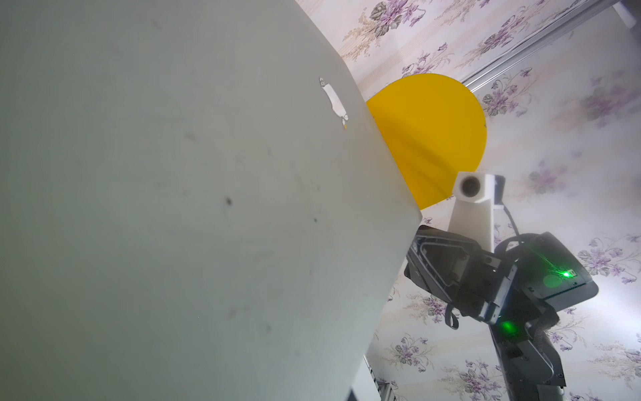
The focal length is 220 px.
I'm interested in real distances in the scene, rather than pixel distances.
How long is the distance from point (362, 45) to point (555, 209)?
26.41 inches

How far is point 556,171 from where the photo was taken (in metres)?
0.597

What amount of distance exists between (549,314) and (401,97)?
1.094 ft

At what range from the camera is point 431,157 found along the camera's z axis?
35.7cm

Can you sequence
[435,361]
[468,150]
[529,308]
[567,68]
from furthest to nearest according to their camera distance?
[435,361]
[567,68]
[468,150]
[529,308]

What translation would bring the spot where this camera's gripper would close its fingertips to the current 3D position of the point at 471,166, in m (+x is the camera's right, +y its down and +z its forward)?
(0.229, -0.094, 0.237)

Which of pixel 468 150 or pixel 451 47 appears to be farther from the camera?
pixel 451 47

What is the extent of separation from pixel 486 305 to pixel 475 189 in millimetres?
114

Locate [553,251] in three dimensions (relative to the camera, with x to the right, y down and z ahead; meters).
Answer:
(0.265, 0.056, 0.251)

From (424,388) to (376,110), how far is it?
893 millimetres

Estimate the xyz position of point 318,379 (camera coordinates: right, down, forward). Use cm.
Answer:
(0.1, 4.9, 6.5)

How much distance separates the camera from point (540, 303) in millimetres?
259

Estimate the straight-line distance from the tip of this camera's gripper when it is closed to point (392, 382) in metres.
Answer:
0.977

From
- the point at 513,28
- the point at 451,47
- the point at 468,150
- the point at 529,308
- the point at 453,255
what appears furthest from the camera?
the point at 513,28

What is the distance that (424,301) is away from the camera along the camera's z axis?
0.770 m

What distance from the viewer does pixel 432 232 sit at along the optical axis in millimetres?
244

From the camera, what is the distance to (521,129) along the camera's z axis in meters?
0.623

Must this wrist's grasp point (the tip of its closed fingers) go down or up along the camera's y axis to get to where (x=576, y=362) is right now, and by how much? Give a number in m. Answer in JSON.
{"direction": "down", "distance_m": 0.357}

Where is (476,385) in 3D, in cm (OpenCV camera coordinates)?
(50.4, 55.0, 70.4)

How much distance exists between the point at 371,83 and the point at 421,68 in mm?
130

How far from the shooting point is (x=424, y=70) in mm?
507

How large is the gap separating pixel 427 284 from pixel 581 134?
69.8 cm

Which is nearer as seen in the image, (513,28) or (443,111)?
(443,111)

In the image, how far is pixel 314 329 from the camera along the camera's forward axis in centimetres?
8.0

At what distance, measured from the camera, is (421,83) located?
1.188 feet

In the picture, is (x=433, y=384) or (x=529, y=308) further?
(x=433, y=384)
